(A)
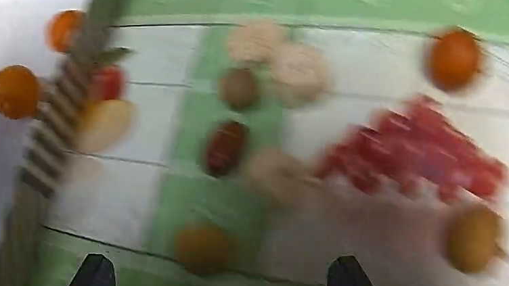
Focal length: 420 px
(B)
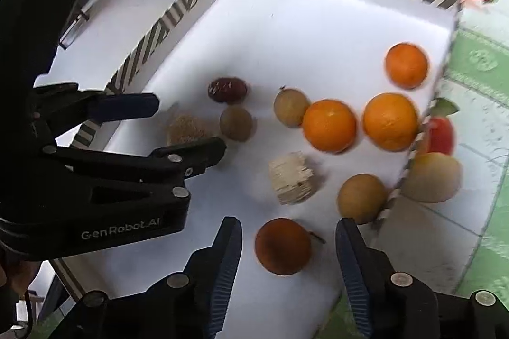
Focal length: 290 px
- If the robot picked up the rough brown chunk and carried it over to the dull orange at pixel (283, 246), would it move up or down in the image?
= down
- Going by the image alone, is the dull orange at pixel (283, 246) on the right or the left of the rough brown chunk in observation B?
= right
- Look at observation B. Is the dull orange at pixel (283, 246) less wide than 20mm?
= no
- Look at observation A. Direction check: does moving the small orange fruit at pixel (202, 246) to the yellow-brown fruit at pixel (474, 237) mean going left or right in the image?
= right
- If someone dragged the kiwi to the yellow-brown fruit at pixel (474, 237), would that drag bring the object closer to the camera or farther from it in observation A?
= closer
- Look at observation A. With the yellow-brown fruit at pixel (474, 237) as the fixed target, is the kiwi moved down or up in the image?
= down
